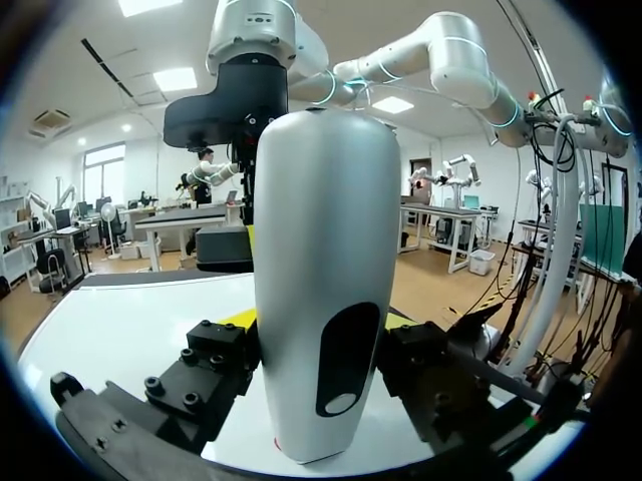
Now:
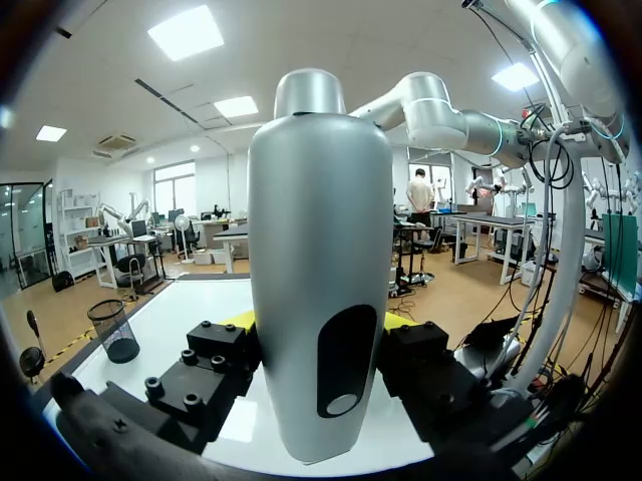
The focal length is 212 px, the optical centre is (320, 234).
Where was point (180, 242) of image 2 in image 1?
[106, 234]
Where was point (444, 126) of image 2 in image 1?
[480, 73]
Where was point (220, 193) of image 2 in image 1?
[148, 179]
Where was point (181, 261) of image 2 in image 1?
[108, 256]
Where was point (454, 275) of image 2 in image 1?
[400, 264]
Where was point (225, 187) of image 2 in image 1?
[153, 172]
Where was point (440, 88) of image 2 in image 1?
[476, 33]
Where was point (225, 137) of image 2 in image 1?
[158, 115]
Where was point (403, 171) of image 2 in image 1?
hidden
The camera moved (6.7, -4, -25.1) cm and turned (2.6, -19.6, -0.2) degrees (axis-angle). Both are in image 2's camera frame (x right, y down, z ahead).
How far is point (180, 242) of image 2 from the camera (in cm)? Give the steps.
Match in image 1: (106, 234)
Lens distortion: too large to triangulate
Estimated depth ≈ 398.3 cm
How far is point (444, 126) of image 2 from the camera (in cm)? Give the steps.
Match in image 1: (480, 73)
Lens distortion: too large to triangulate
Estimated depth ≈ 35.6 cm
